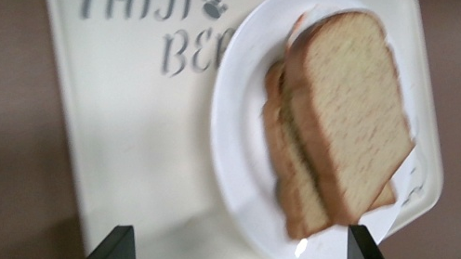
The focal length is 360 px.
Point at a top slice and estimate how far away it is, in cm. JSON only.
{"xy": [341, 74], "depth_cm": 26.4}
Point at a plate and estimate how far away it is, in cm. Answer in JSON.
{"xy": [244, 172], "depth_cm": 26.6}
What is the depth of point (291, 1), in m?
0.290
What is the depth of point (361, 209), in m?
0.271
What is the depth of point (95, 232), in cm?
21.1
